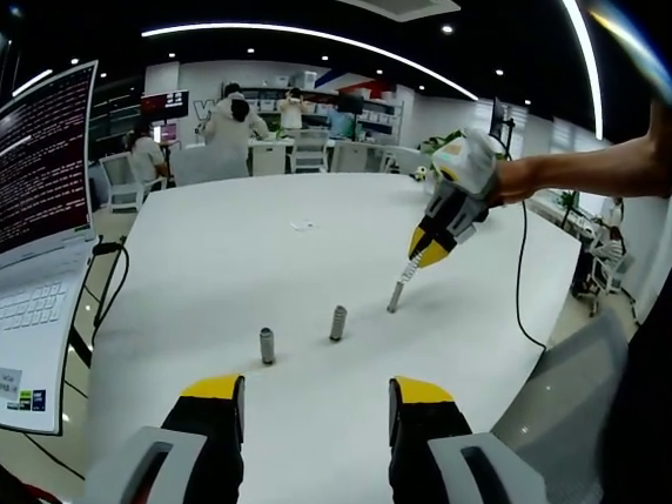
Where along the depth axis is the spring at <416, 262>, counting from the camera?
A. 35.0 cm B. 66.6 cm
A. 35.0 cm
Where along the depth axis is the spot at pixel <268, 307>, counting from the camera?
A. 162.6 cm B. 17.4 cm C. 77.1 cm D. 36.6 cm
D. 36.6 cm
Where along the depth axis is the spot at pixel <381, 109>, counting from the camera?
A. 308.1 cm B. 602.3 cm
B. 602.3 cm
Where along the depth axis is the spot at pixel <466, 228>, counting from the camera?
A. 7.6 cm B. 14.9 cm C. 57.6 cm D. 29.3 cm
D. 29.3 cm
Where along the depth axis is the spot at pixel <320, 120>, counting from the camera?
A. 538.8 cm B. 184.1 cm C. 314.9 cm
A. 538.8 cm
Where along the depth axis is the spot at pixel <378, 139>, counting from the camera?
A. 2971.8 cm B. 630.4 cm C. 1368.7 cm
B. 630.4 cm
